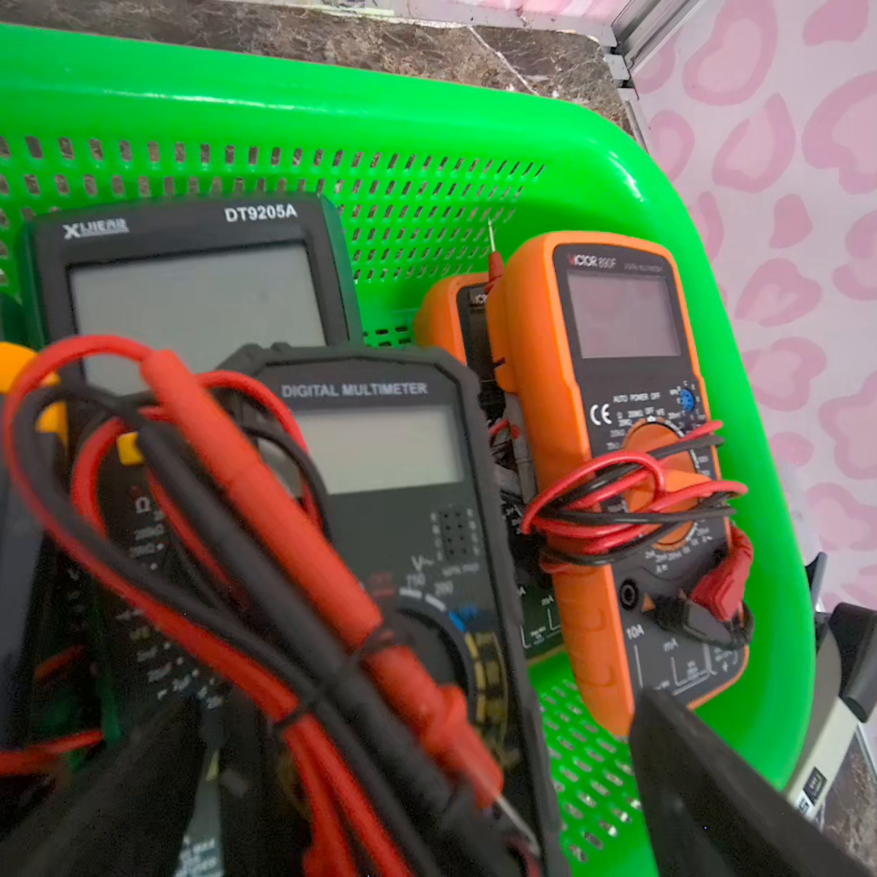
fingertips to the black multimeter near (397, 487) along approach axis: 0.029 metres
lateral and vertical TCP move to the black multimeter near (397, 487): left by 0.004 metres and up by 0.030 metres
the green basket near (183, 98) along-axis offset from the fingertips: 0.094 metres
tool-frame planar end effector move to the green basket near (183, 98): left by 0.062 metres and up by 0.105 metres
